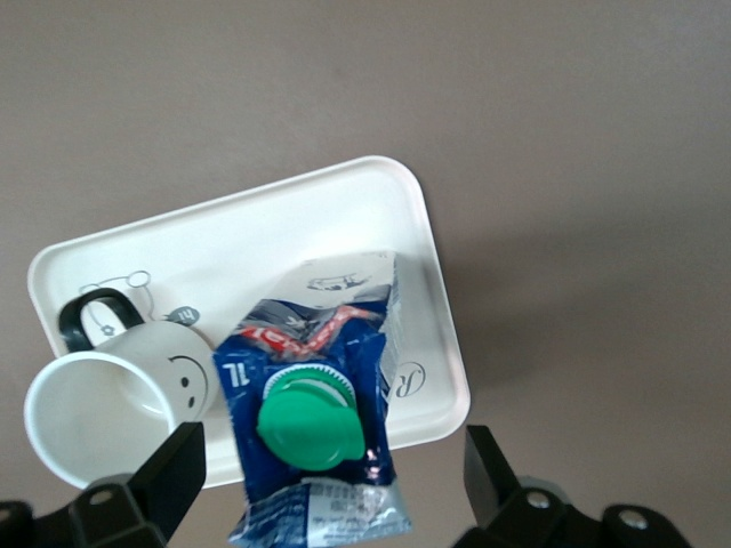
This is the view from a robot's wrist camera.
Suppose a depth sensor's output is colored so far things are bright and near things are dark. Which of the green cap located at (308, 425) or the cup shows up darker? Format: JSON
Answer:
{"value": "the green cap"}
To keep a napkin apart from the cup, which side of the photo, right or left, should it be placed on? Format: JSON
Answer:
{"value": "right"}
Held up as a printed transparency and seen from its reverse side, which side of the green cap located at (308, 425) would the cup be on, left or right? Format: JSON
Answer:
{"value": "right"}
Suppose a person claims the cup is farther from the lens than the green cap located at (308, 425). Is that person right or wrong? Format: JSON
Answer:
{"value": "right"}
